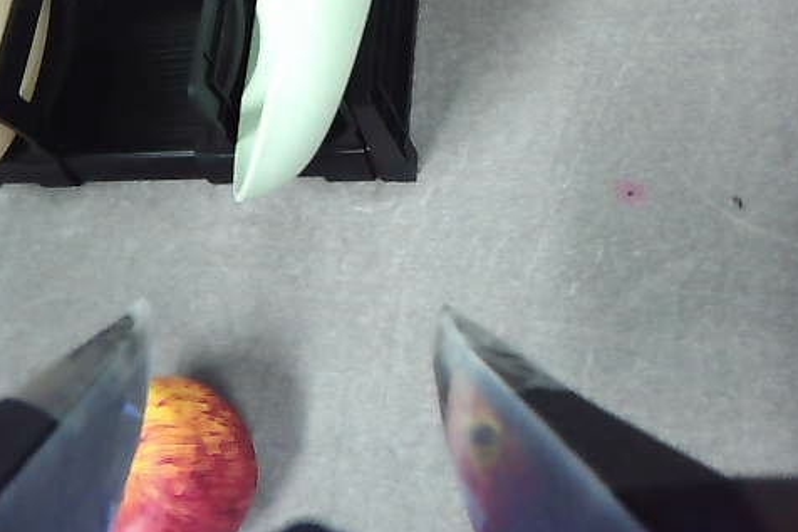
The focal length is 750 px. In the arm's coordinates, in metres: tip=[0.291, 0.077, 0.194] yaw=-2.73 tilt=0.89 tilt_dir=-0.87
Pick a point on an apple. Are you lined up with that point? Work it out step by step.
Apple: pixel (190, 487)
Spot straight below the gripper: (444, 458)
Offset right in the picture ≈ -0.080 m
Offset up in the picture ≈ -0.014 m
Picture right, in the arm's axes = (cos(yaw), sin(yaw)) = (cos(-2.73), sin(-2.73)) = (-0.916, -0.400)
Picture up, in the arm's axes = (-sin(yaw), cos(yaw)) = (0.400, -0.916)
Move = offset right * picture right + offset up * picture up = -0.080 * (-0.916, -0.400) + (-0.014) * (0.400, -0.916) = (0.068, 0.045) m
Goal = tip + move = (0.291, 0.077) + (0.068, 0.045) = (0.359, 0.122) m
Length of the move = sqrt(0.068^2 + 0.045^2) = 0.082 m
Lined up (within 0.02 m)? 0.082 >= 0.02, so no
